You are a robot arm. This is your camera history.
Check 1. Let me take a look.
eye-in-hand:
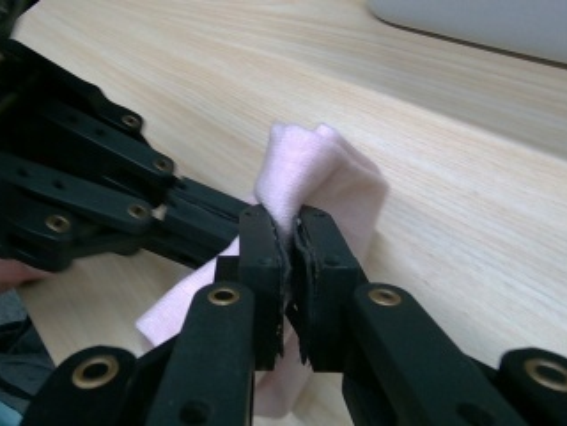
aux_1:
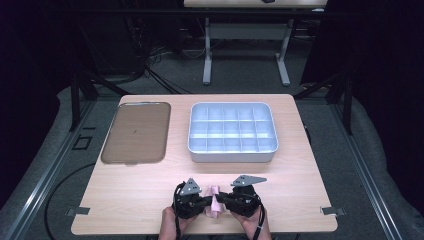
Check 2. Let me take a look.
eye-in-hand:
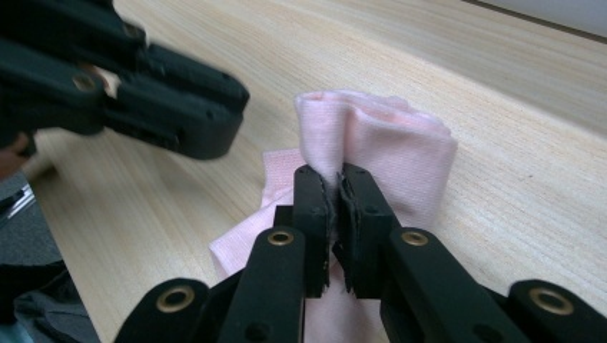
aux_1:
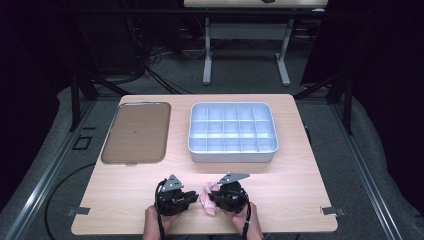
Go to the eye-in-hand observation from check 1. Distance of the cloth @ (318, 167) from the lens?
3.3 inches
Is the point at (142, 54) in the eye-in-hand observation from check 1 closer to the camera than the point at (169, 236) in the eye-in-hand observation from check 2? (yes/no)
No
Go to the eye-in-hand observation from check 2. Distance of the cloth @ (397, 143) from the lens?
3.4 inches
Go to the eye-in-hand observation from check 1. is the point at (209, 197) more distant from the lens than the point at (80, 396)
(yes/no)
Yes
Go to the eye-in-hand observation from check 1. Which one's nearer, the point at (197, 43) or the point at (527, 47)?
The point at (527, 47)
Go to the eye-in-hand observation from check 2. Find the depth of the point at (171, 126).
4.1 inches
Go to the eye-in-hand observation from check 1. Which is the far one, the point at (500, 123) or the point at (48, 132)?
The point at (500, 123)
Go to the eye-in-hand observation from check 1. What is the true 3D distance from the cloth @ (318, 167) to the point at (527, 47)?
5.7 inches
